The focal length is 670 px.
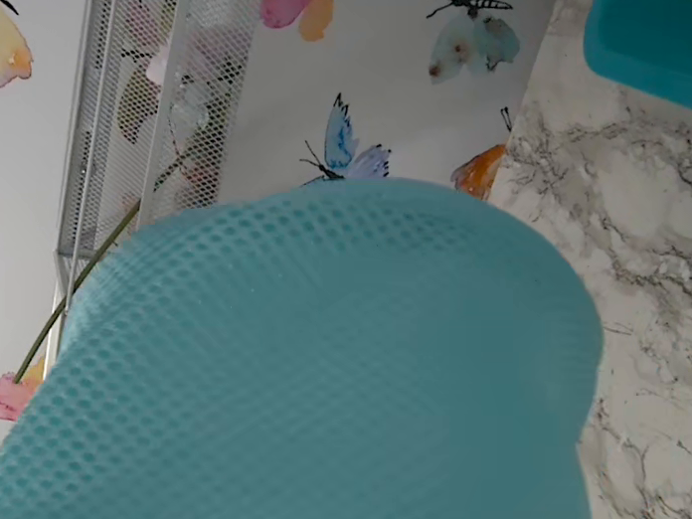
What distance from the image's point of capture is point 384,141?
727mm

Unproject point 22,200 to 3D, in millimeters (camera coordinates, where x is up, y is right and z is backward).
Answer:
(53, -324, -653)

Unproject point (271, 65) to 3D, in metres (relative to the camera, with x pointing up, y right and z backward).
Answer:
(0.173, -0.075, -0.675)

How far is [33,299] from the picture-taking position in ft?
2.23

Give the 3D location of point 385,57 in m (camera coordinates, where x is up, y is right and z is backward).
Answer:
(0.184, 0.036, -0.701)

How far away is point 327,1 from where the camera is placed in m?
0.67

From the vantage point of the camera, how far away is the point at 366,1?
2.235 ft

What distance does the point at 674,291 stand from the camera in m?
0.45

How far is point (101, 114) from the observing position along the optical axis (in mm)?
579

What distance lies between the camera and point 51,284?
0.68 m

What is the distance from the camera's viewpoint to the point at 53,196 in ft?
2.16

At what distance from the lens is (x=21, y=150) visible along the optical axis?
2.100 feet
